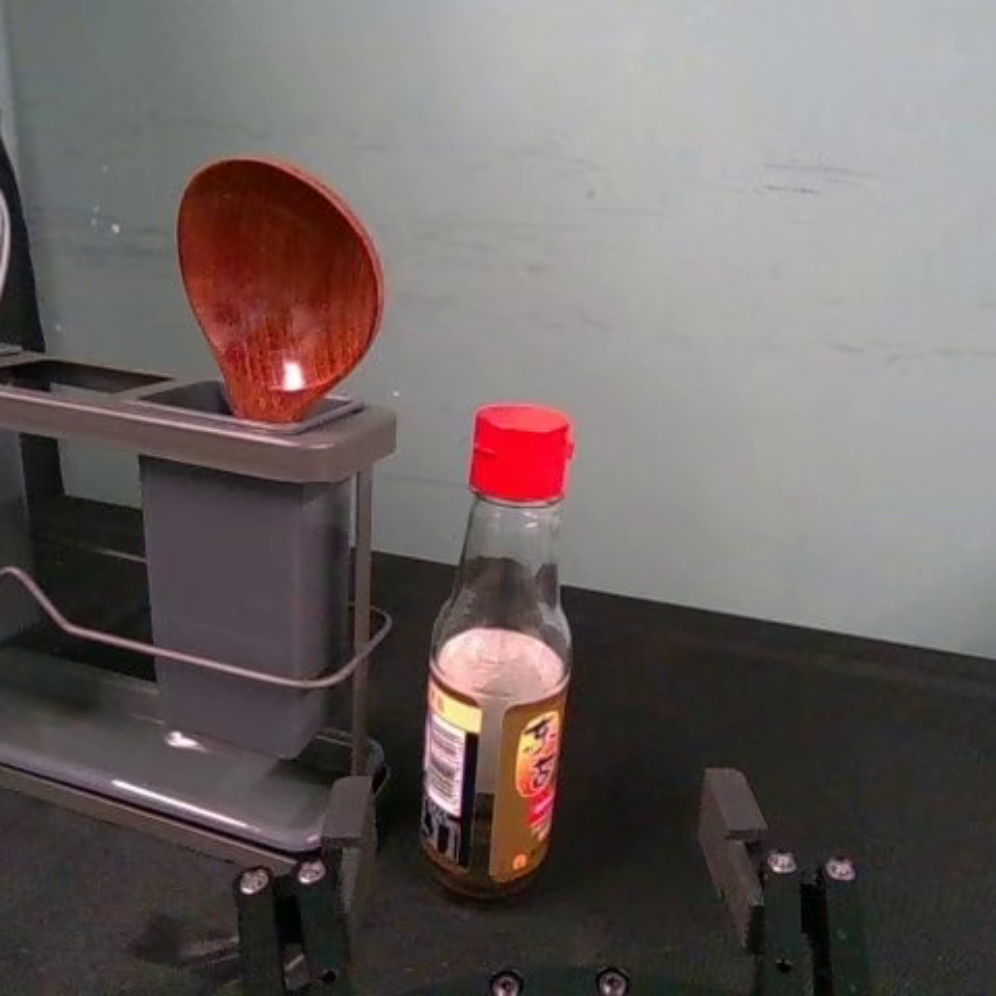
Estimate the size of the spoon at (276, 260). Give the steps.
True size ≈ 6.5 cm
Endpoints: (236, 158), (327, 390)
Size in the image = √((327 - 236)² + (390 - 158)²) = 249 px
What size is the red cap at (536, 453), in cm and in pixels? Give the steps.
True size ≈ 2.8 cm
Endpoints: (474, 453), (571, 453)
Size in the image = 571 - 474 = 97 px
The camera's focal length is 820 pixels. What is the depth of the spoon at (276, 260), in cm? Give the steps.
Depth = focal length × true size / size in the image = 820 × 6.5 / 249 = 21.4 cm
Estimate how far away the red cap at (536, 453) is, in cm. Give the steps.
Depth = focal length × true size / size in the image = 820 × 2.8 / 97 = 23.7 cm
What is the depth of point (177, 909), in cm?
27.2
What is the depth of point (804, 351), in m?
0.74
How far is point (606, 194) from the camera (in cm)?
73.8
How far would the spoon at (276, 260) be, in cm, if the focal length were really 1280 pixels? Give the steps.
Depth = focal length × true size / size in the image = 1280 × 6.5 / 249 = 33.4 cm
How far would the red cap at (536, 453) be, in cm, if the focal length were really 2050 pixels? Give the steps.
Depth = focal length × true size / size in the image = 2050 × 2.8 / 97 = 59.2 cm
